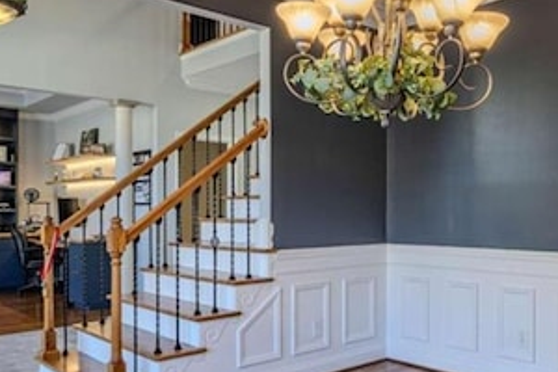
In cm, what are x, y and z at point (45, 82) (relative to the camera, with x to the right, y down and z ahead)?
(-260, -115, 699)

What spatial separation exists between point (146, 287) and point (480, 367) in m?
2.75

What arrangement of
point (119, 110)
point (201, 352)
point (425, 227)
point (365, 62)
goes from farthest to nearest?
point (119, 110) → point (425, 227) → point (201, 352) → point (365, 62)

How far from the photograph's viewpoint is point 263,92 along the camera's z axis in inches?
165

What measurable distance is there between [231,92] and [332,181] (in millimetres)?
3337

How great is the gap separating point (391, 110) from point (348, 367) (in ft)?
8.68

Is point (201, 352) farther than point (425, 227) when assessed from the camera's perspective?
No

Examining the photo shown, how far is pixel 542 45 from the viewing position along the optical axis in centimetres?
381

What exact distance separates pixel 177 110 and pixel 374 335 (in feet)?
14.2

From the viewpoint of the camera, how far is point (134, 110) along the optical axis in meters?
8.26

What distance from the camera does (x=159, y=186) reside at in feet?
25.6

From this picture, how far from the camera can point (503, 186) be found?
4.00 meters

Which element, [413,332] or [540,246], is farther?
[413,332]

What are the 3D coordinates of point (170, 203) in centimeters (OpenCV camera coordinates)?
(-66, 11, 371)

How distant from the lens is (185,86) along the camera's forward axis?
7.83m

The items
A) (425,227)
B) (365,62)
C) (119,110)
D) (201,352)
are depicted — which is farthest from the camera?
(119,110)

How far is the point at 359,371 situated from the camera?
4.39m

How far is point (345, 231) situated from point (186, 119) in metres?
3.93

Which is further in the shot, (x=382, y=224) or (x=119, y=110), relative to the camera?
(x=119, y=110)

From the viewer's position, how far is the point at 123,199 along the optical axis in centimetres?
778

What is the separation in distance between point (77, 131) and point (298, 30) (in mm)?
7957

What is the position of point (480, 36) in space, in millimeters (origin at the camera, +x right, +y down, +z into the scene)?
(808, -594, 2335)

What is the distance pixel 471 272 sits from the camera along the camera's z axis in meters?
4.15
